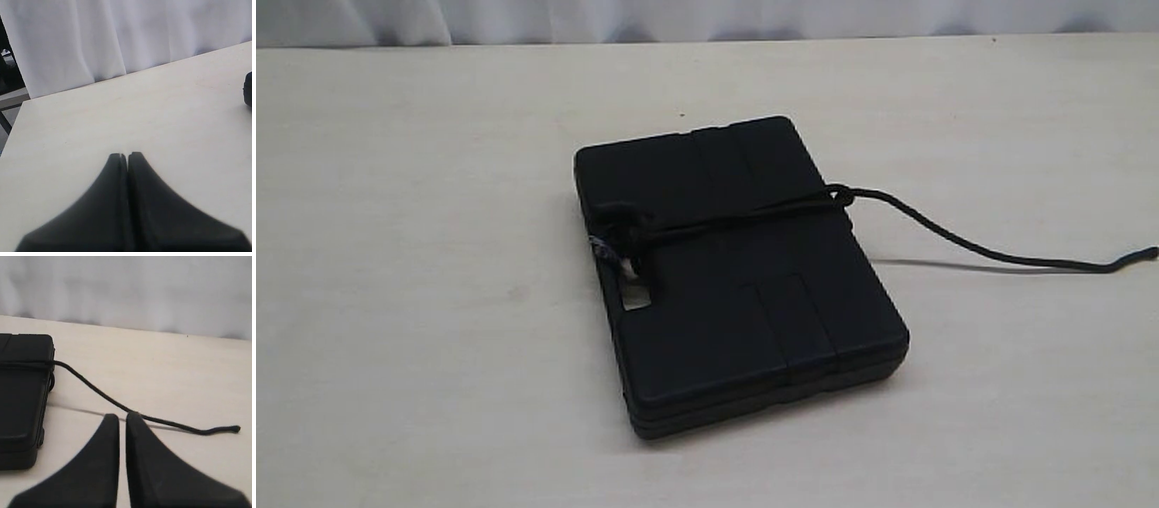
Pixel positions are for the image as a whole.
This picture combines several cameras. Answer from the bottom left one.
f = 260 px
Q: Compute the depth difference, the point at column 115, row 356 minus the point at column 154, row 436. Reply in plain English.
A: From the camera, the point at column 115, row 356 is more distant than the point at column 154, row 436 by 486 mm.
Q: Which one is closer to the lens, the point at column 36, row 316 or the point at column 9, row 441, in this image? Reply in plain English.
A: Looking at the point at column 36, row 316 and the point at column 9, row 441, what sits nearer the lens is the point at column 9, row 441.
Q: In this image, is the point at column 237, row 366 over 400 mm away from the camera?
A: Yes
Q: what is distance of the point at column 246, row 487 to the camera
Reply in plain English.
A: The depth of the point at column 246, row 487 is 332 mm.
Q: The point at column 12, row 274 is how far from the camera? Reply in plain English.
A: Looking through the camera, the point at column 12, row 274 is about 666 mm away.
